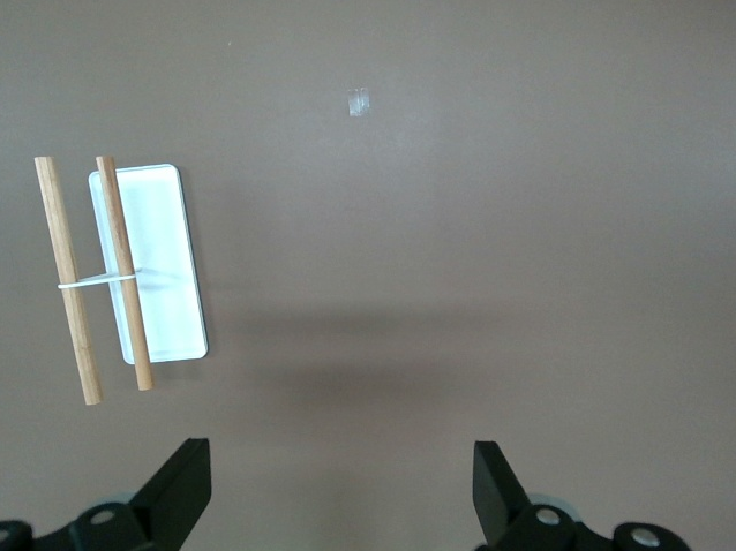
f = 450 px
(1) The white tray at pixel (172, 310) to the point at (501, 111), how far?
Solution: 46.8cm.
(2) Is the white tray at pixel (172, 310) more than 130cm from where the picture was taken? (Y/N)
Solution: N.
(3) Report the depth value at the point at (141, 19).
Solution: 51.3cm.
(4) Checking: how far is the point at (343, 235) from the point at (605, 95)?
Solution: 35.1cm.
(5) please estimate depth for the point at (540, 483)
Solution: 59.5cm.
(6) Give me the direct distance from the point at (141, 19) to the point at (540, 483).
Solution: 76.2cm.
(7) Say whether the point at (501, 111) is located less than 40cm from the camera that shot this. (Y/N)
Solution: N.
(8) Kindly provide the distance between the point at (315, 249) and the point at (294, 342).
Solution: 12.2cm.
